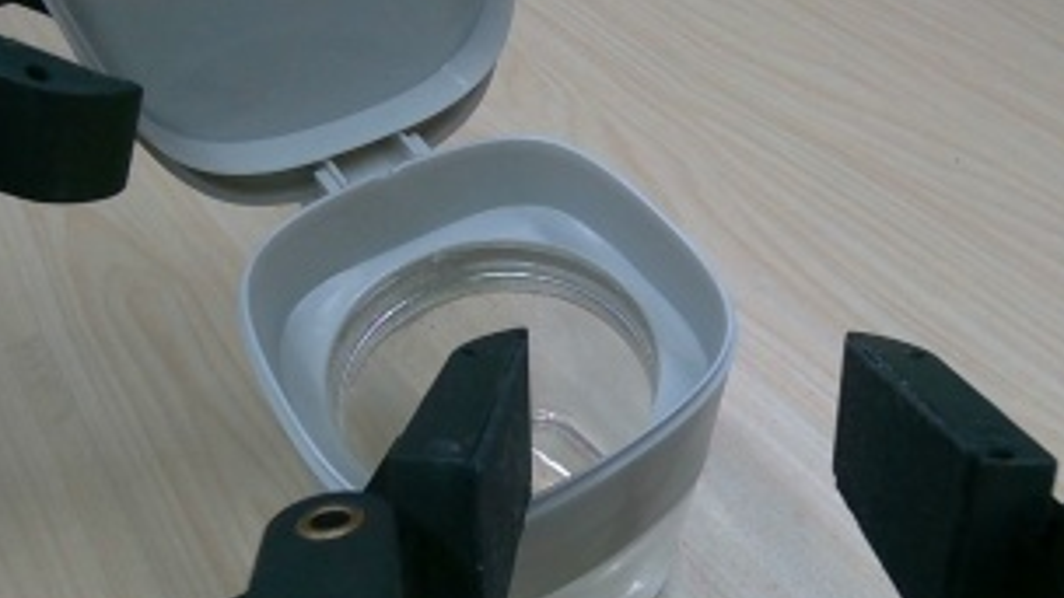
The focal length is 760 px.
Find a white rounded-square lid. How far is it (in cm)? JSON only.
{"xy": [299, 36], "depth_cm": 13.9}
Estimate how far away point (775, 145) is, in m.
0.321
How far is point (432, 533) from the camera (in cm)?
7.2
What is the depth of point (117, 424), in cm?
22.3
